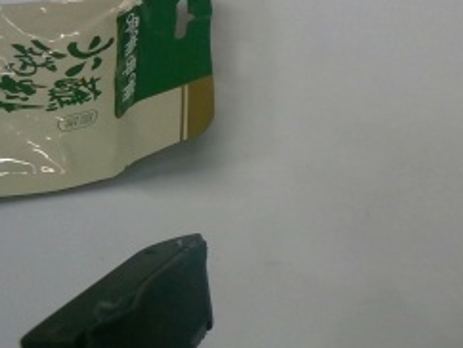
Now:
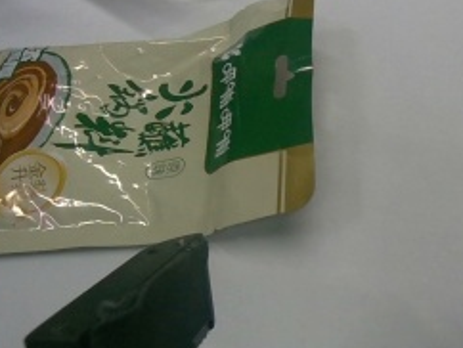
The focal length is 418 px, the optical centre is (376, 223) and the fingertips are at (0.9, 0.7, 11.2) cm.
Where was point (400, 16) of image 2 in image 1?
out of view
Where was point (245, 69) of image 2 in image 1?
[147, 16]
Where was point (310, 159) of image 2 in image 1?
[210, 89]
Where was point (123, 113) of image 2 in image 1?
[30, 72]
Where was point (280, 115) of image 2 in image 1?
[180, 54]
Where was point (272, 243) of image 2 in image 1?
[185, 177]
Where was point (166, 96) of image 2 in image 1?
[75, 54]
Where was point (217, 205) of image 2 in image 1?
[126, 144]
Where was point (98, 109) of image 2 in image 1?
[3, 69]
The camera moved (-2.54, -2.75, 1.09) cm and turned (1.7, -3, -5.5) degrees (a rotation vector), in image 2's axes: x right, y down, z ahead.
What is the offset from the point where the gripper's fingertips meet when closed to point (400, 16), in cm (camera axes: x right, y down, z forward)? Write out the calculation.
Same point in image 1: out of view, so can't triangulate
Depth ≈ 23.5 cm
Right of the camera = (x - centre x) × depth / focal length = (400 - 376) × 23.5 / 418 = 1.3 cm
Down from the camera = (y - centre y) × depth / focal length = (16 - 223) × 23.5 / 418 = -11.6 cm
Offset = (right, down, depth) - fingertips = (1.3, -11.6, 23.5) - (0.9, 0.7, 11.2) = (0.4, -12.3, 12.3) cm
Between the fingers? no
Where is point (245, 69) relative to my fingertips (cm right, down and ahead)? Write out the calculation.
Same point in image 1: (147, 16)
Lens distortion: small
Without the rotation = (147, 16) rotated by (-1.7, 3, 5.5) degrees = (197, 17)
Disparity in y = 17 - 69 = -52 px
Pixels from centre = 17 - 223 = -206 px
Depth = (focal length × move down - pixels from centre × move ahead) / disparity = (418 × (-2.75) - (-206) × 1.09) / (-52) = (-1149.5 - (-224.54)) / (-52) = -924.96 / (-52) = 17.8 cm
Right of the camera = (x - centre x) × depth / focal length = (245 - 376) × 17.8 / 418 = -5.6 cm
Down from the camera = (y - centre y) × depth / focal length = (69 - 223) × 17.8 / 418 = -6.6 cm
Offset = (right, down, depth) - fingertips = (-5.6, -6.6, 17.8) - (0.9, 0.7, 11.2) = (-6.5, -7.3, 6.6) cm
Between the fingers? no
